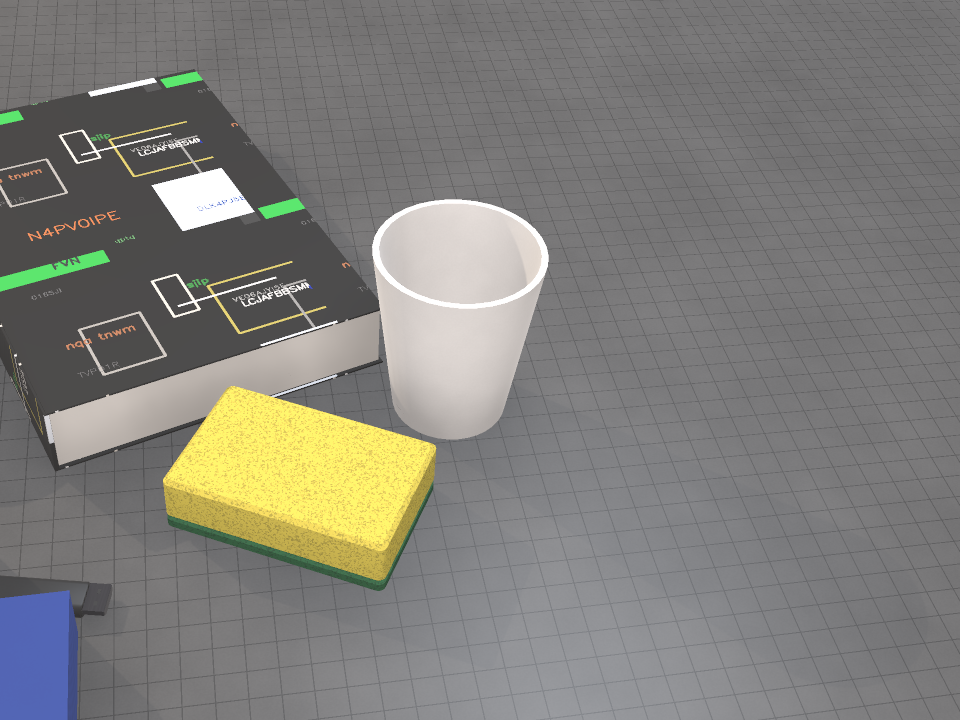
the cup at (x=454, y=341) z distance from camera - 58.7 cm
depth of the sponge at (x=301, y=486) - 57.3 cm
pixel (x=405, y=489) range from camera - 57.6 cm
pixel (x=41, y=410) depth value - 58.6 cm
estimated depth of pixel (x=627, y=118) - 86.3 cm
